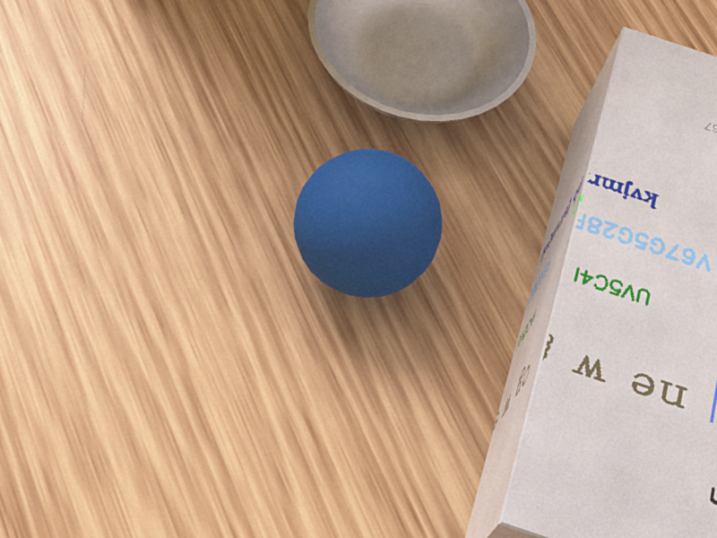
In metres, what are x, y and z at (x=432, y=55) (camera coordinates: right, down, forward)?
(0.033, -0.095, 0.524)

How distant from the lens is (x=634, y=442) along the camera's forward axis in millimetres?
380

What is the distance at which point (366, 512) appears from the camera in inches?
16.86

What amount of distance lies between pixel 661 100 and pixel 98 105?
229 millimetres

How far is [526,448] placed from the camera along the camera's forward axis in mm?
374

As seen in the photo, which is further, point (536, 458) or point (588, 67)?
point (588, 67)

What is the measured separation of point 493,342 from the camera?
1.531 ft

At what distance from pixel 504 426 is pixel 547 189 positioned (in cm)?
12.4

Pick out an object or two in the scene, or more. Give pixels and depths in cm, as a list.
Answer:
- ball (367, 223): 42.3 cm

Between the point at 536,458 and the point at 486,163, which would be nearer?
the point at 536,458

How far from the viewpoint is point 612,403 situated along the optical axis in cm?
38.5

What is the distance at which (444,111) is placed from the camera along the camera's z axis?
1.656 feet

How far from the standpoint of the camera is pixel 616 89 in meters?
0.45

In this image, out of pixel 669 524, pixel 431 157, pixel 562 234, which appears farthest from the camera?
pixel 431 157

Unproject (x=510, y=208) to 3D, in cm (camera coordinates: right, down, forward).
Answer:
(6.4, -2.5, 49.7)

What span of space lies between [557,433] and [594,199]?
3.59 inches

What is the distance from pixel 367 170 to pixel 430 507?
0.410 feet

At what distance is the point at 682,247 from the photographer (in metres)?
0.42
